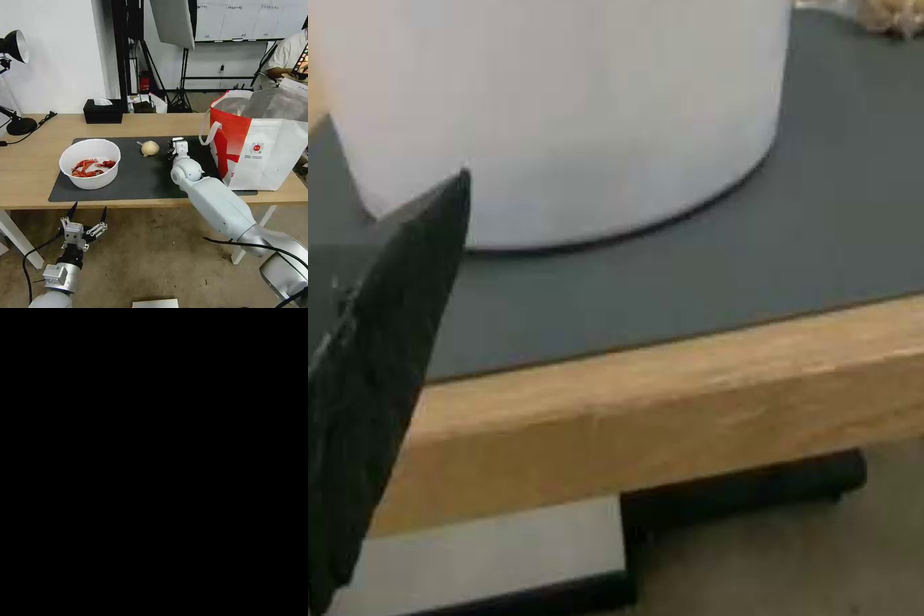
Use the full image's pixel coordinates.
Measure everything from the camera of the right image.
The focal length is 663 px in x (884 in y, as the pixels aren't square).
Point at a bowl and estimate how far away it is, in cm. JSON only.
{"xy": [541, 41], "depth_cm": 20.0}
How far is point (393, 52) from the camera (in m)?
0.206
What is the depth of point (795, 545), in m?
1.129
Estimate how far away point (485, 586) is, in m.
1.015
